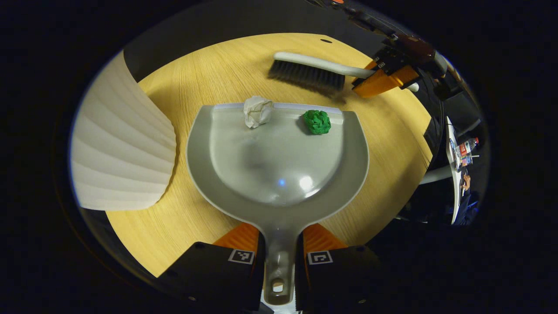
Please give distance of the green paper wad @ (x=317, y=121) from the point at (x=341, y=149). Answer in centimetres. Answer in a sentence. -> It's about 5.0 centimeters.
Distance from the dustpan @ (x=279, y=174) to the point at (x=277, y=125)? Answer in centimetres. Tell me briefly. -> Roughly 6.8 centimeters in a straight line.
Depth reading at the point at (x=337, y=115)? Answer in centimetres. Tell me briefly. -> About 16.5 centimeters.
